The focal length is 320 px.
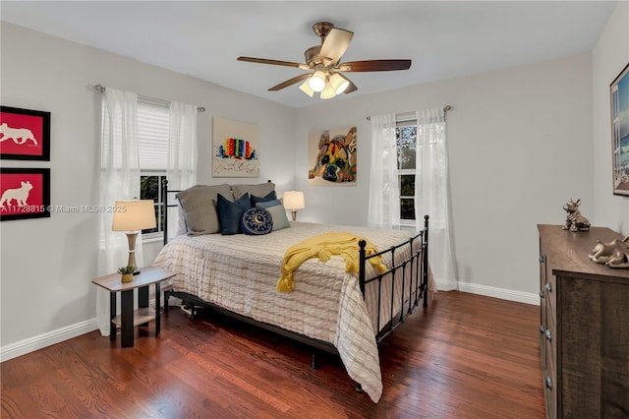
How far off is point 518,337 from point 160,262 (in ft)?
11.0

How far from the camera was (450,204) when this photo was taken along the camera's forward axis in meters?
3.93

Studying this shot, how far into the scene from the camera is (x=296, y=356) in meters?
2.47

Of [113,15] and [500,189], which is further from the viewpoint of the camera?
[500,189]

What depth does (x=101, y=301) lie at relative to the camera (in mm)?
2902

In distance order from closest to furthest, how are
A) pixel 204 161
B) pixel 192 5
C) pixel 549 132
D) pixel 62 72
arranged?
pixel 192 5
pixel 62 72
pixel 549 132
pixel 204 161

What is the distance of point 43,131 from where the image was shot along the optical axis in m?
2.61

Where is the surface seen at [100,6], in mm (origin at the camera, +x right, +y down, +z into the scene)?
(-1500, -1424, 2244)

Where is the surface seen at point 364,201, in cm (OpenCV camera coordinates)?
(72, -12, 462)

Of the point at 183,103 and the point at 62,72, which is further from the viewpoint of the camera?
the point at 183,103

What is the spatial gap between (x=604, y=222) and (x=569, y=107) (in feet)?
4.15

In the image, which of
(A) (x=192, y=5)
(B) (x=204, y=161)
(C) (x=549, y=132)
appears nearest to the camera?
(A) (x=192, y=5)

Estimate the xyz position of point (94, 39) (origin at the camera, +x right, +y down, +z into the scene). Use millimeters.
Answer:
(-1887, -1457, 2748)

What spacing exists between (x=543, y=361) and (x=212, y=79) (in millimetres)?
4065

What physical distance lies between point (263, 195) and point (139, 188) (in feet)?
4.69

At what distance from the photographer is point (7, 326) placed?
247cm

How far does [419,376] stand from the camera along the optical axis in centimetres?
220

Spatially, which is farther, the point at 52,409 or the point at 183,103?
the point at 183,103

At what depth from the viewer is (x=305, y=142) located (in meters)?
5.19

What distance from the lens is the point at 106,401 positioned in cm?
196

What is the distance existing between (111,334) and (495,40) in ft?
13.8

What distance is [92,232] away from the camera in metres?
2.94

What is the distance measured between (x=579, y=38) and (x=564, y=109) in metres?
0.69
